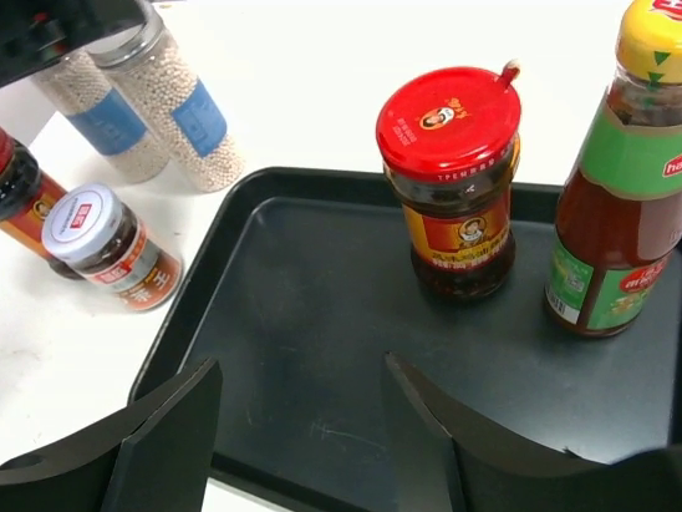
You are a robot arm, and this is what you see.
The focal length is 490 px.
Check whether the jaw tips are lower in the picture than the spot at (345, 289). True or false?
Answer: True
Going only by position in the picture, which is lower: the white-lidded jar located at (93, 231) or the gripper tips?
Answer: The gripper tips
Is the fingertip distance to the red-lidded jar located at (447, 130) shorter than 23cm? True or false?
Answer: True
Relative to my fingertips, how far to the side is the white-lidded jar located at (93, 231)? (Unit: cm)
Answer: 14.6cm to the left
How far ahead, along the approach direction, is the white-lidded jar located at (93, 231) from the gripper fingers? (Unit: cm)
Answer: 17.3cm
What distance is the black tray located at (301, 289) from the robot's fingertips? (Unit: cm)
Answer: 22.4cm
